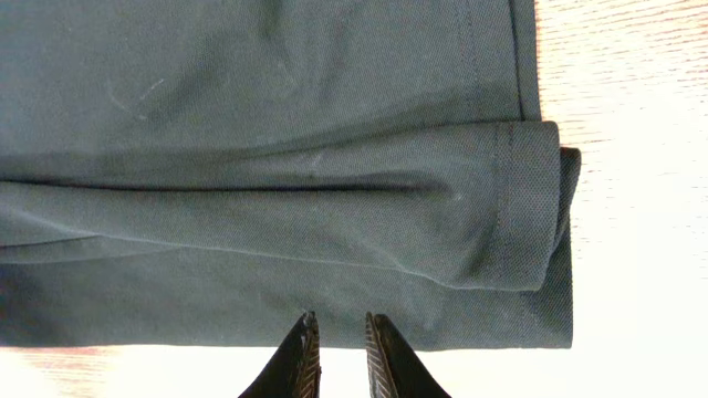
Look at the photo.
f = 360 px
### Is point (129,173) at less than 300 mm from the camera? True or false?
True

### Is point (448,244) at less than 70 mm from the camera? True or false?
False

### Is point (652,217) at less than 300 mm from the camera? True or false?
True

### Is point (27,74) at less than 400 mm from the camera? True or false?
True

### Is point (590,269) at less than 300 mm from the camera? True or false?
True

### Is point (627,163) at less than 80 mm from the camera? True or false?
False

